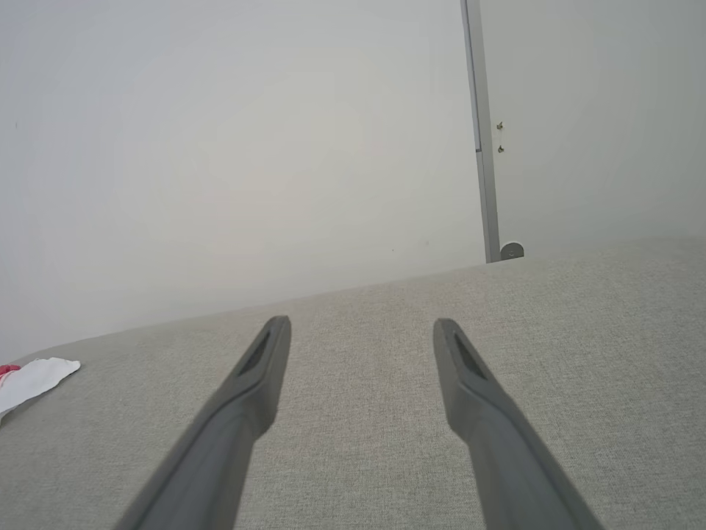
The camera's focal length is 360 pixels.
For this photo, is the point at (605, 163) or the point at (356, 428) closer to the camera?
The point at (356, 428)

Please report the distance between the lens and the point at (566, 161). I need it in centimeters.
About 62.2 centimeters

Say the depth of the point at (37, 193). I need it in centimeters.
About 63.8 centimeters

